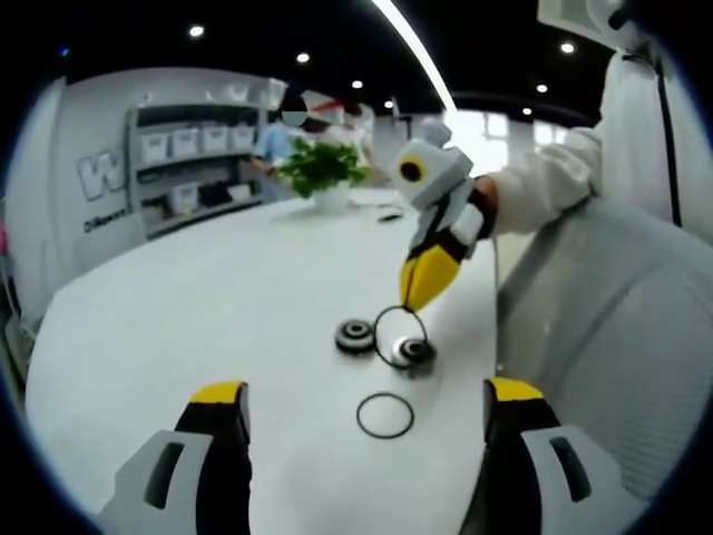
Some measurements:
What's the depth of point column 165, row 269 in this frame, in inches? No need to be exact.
17 in

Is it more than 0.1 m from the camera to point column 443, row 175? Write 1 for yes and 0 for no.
1

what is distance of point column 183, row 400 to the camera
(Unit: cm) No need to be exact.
15 cm

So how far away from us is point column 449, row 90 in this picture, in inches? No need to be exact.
128 in

